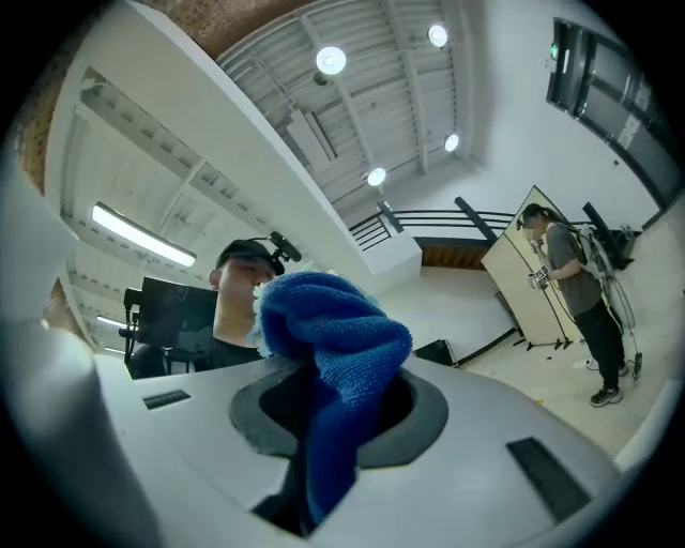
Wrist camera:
Depth estimate for pixel [260, 231], please. (in metres) Round it. Reply in plain English.
Roughly 1.8 meters.
Estimate the distance from the camera to pixel [476, 245]. (in metres) Round it. Reply in plain English.
2.8 meters from the camera.
How far from the camera would you say pixel [367, 233] is in metres? Round it. Reply in plain English.
Roughly 3.9 meters from the viewpoint.
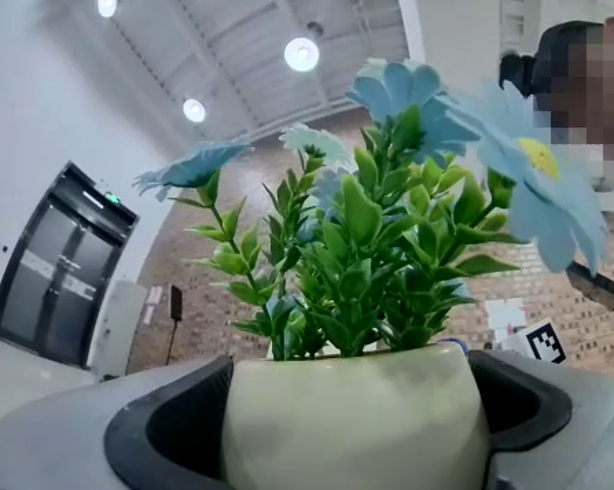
Depth estimate for pixel [535, 284], please. (in metres) Round it. Reply in plain English.
Roughly 1.0 meters.
Estimate the distance from the camera to pixel [260, 72]. (in metres) Round it. Reply in plain English.
3.9 meters from the camera.
How far from the camera would you say pixel [192, 350] is in metres? Round it. Reply in plain English.
Roughly 2.3 meters from the viewpoint.
